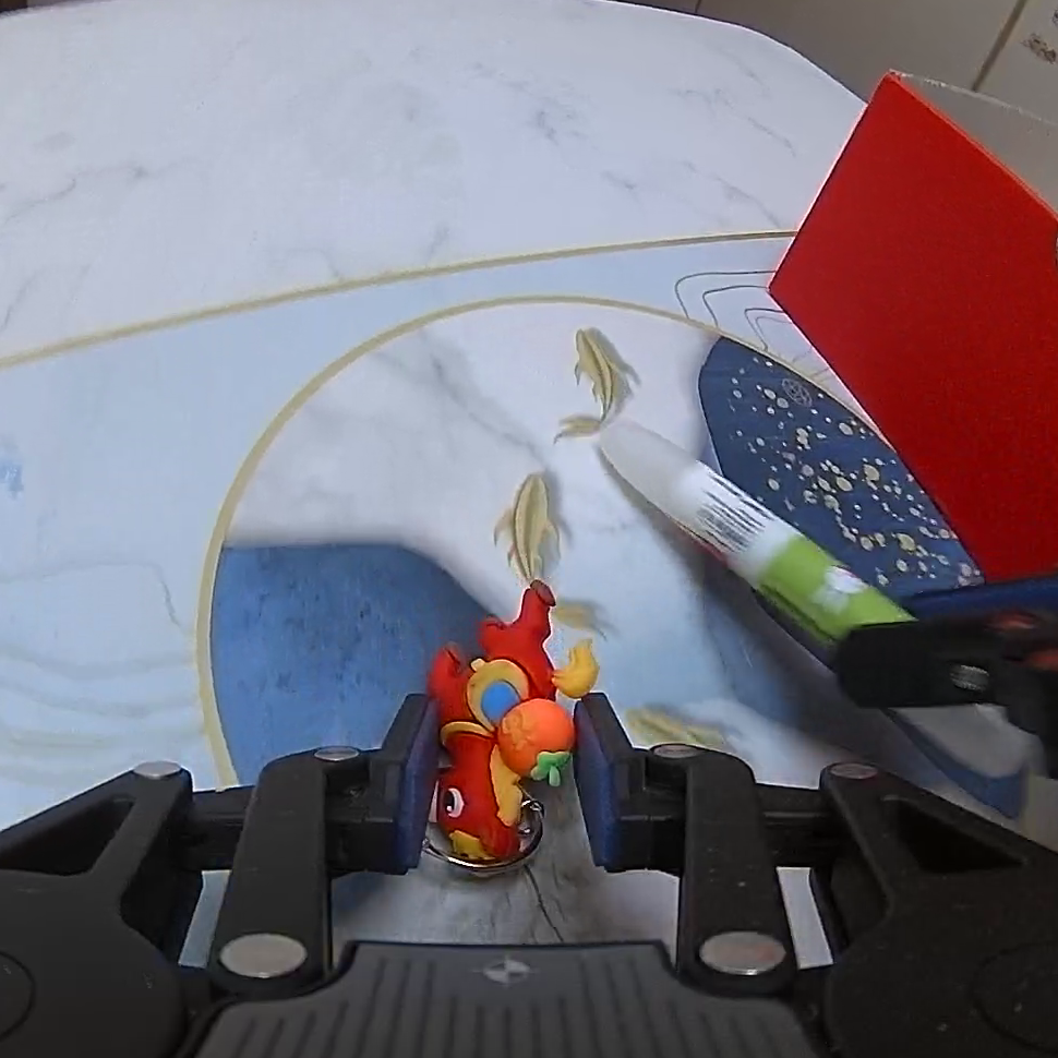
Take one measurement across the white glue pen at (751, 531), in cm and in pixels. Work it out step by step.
Physical span ~ 1.7 cm
Edges: (727, 564), (767, 511)
Span in the image = sqrt((767 - 727)**2 + (564 - 511)**2) = 66 px
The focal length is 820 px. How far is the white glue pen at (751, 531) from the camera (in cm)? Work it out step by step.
Depth = focal length * physical span / span in the image = 820 * 1.7 / 66 = 21.1 cm
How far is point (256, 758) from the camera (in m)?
0.16
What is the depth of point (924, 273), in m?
0.24
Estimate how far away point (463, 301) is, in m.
0.26
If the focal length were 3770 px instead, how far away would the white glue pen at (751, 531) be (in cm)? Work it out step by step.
Depth = focal length * physical span / span in the image = 3770 * 1.7 / 66 = 97.1 cm
